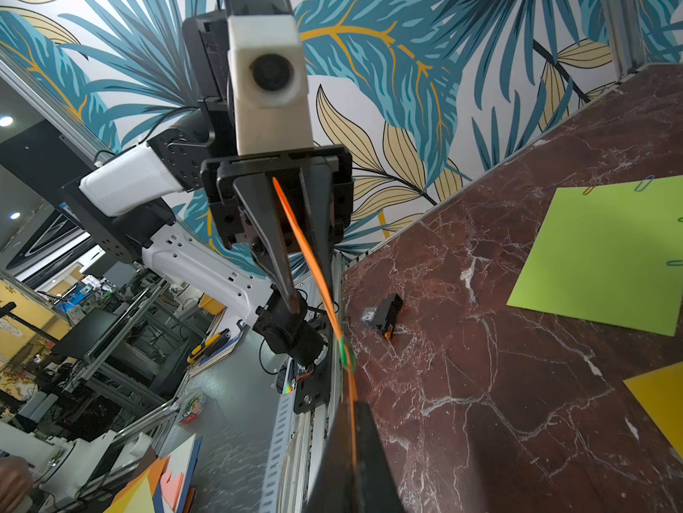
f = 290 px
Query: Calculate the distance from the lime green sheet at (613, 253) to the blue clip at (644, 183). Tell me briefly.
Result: Close to 115 millimetres.
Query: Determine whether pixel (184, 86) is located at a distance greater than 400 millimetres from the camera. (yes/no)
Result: yes
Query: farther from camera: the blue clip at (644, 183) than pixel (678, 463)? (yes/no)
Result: yes
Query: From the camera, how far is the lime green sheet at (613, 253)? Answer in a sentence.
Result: Its depth is about 326 millimetres.
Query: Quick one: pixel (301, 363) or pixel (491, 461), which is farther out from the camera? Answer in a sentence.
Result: Pixel (301, 363) is more distant.
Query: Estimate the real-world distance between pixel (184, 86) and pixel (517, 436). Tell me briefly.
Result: About 779 millimetres.
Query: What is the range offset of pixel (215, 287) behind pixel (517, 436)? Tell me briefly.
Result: Roughly 181 millimetres farther from the camera.
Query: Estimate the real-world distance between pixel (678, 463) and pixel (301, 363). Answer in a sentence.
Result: That's roughly 444 millimetres.
